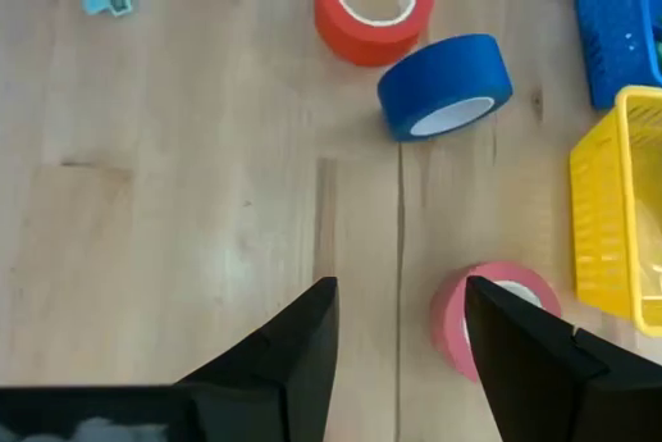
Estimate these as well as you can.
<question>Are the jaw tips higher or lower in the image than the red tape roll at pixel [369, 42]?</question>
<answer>lower</answer>
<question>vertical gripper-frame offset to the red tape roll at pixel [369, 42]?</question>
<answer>7.0 centimetres up</answer>
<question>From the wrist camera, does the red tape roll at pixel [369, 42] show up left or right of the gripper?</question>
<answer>left</answer>
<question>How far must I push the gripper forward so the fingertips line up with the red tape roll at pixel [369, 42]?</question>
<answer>13.3 centimetres</answer>
